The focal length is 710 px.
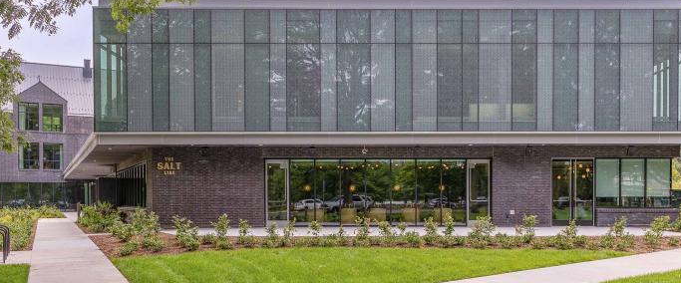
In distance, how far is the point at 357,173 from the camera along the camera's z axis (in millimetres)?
26911

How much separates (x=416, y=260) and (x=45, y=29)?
9598 mm

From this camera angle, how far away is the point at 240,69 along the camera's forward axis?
25117 millimetres

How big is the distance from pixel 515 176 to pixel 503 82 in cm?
361

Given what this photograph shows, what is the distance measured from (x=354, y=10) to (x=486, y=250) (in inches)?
455

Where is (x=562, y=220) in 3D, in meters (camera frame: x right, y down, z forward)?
(8.39, 2.99, 26.94)

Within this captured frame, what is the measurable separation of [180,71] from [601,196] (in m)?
16.4

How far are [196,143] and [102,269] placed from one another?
34.8ft

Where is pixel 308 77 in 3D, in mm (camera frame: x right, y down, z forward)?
(-1137, -2290, 25227)

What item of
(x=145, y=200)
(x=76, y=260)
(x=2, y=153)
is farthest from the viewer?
(x=2, y=153)

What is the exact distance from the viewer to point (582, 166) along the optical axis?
27199 millimetres

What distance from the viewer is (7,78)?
14648 millimetres

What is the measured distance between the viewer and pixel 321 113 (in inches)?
994

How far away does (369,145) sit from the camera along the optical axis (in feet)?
86.6

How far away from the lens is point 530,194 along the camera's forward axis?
86.6 feet

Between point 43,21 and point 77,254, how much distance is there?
19.1ft

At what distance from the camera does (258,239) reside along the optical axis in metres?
18.6

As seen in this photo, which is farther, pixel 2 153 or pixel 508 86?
pixel 2 153

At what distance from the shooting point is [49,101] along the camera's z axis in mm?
61672

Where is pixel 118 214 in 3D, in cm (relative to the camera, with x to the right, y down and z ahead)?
(-892, 294, 2830)

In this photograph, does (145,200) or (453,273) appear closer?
(453,273)

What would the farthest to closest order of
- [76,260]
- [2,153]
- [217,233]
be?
1. [2,153]
2. [217,233]
3. [76,260]

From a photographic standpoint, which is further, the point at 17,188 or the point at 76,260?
the point at 17,188
